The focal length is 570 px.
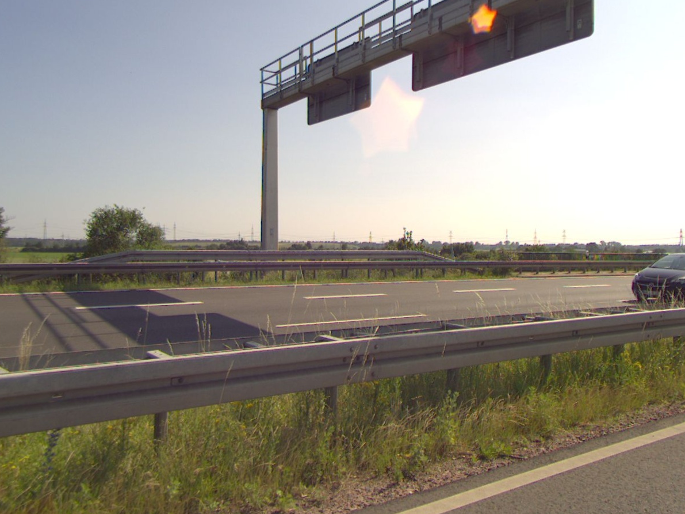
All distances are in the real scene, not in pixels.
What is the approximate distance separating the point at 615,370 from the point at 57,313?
985 centimetres

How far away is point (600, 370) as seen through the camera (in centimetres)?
594

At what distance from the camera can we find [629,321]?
6.27 metres

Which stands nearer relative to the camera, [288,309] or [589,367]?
[589,367]

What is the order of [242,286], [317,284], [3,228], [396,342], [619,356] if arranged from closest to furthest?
1. [396,342]
2. [619,356]
3. [242,286]
4. [317,284]
5. [3,228]

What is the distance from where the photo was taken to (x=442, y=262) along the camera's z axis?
2512cm

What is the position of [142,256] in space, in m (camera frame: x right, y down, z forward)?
(-6.37, -0.02, 17.60)

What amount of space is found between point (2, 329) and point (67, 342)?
186 cm

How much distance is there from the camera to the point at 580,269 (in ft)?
102

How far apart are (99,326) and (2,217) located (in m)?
14.2

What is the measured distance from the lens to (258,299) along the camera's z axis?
14205mm

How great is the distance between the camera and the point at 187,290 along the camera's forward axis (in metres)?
15.4

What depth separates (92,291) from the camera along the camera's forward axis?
48.3ft

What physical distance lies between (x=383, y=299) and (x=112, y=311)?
688 centimetres

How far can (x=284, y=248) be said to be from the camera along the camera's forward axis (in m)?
20.6

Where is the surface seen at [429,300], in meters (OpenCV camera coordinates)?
(2.29, 1.10, 15.32)

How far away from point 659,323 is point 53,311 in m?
10.4

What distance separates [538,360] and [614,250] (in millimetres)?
33385

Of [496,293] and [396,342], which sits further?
[496,293]

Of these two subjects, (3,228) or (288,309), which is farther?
(3,228)

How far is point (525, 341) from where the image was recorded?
5.20 metres

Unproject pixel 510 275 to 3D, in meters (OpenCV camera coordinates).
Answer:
(7.17, 0.78, 25.06)

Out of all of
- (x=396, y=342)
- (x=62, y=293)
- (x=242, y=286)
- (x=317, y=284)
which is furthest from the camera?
(x=317, y=284)
